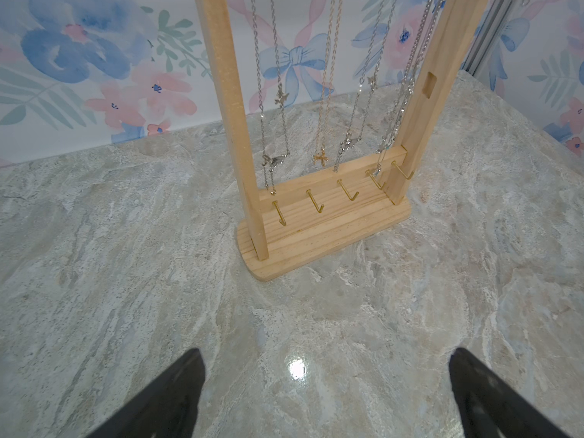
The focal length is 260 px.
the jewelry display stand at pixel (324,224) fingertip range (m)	0.260
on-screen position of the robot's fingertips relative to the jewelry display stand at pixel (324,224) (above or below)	below
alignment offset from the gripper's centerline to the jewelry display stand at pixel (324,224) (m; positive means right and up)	(-0.006, -0.086)
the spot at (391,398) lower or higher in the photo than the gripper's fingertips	lower
